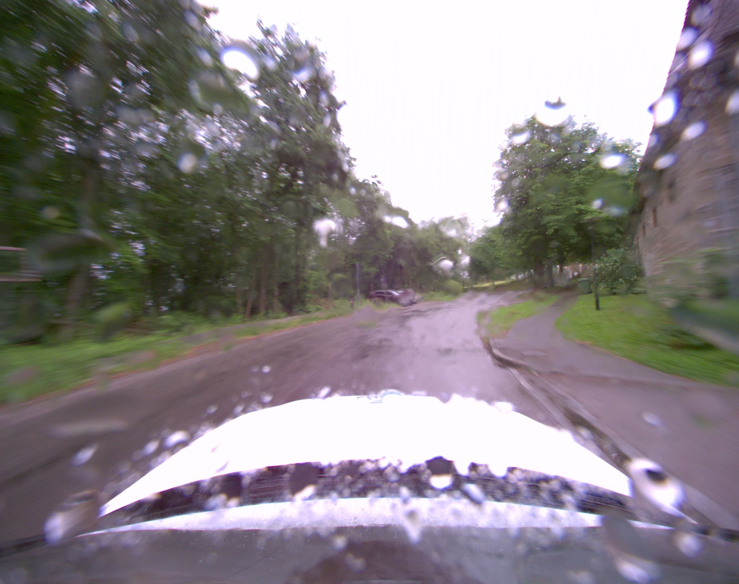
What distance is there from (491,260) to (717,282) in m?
57.9

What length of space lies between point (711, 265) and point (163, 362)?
1116 centimetres

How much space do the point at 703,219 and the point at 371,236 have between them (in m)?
41.9

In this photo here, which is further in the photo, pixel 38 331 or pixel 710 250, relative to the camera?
pixel 38 331

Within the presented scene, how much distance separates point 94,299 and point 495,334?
1498 centimetres

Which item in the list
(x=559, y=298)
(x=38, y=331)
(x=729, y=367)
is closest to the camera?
(x=729, y=367)

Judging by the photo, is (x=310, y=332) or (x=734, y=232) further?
(x=310, y=332)

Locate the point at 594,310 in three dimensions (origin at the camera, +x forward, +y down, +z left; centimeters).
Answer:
(974, 71, -772)

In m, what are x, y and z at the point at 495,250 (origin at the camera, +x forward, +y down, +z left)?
(60.61, -8.68, -26.36)

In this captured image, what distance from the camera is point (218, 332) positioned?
898 centimetres

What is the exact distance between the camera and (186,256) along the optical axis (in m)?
22.5

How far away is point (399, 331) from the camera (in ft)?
32.6

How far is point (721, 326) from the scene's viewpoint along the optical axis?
4.83 m

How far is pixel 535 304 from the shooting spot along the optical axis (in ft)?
52.0

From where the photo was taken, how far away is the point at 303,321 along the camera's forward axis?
13.1 meters

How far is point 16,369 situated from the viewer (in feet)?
14.4

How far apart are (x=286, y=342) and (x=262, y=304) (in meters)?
10.5

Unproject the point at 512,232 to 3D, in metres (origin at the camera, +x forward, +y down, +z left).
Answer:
(27.41, -5.68, -13.68)

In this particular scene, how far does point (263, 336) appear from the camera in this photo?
976cm

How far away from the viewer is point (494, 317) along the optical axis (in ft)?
40.1

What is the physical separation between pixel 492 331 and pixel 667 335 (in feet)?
12.3

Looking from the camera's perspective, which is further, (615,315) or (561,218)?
(561,218)

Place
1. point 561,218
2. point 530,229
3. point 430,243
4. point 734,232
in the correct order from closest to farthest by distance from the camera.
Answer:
point 734,232
point 561,218
point 530,229
point 430,243
